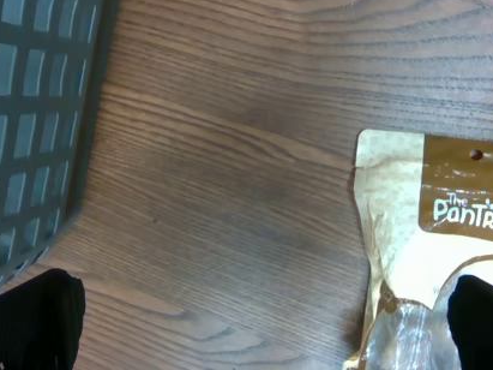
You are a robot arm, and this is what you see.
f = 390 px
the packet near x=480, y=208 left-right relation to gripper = right
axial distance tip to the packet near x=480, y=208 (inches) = 5.3
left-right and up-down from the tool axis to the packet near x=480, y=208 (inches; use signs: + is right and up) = 5.5, -2.6
